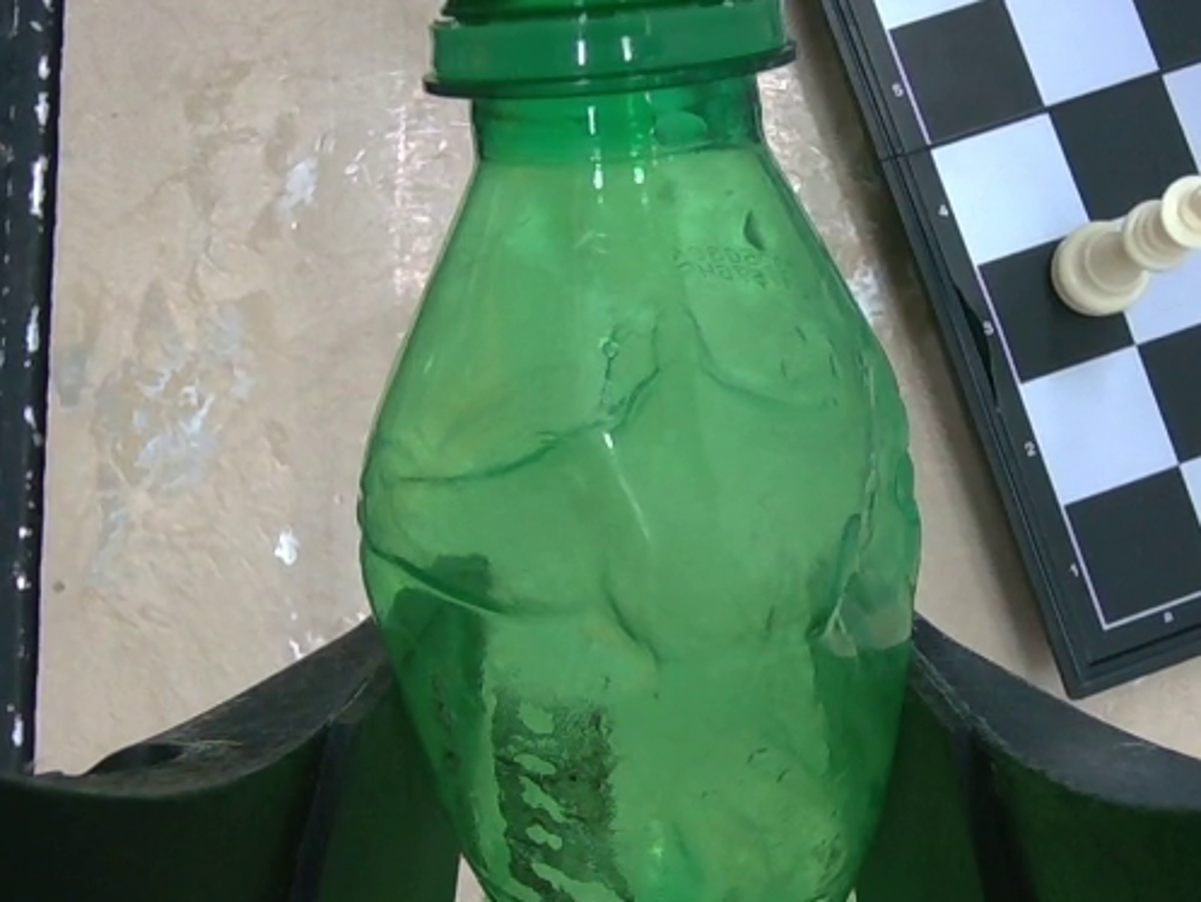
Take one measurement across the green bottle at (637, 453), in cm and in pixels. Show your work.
Actual span ≈ 5.2 cm
Endpoints: (367, 453), (907, 453)
Span in pixels = 907 − 367 = 540 px
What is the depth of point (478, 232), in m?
0.081
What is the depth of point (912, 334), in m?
0.283
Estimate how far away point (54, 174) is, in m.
0.279
